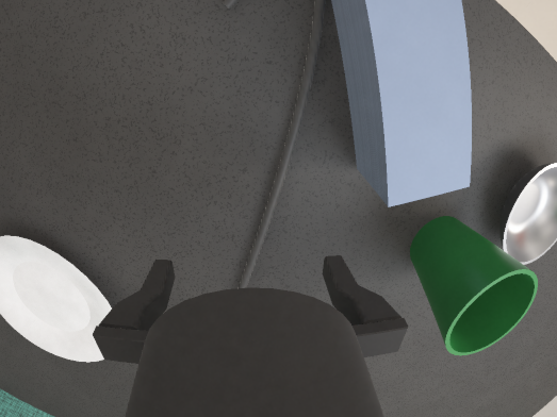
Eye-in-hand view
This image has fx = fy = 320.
To face the spot at [266, 121] head-on, the hand should translate 1.2 centimetres to the right and 6.2 centimetres up.
For the jaws to point directly at the block, the camera frame direction is up.
If you compare the cup and the plate near [44, 297], the one nearest the gripper jaws is the cup.
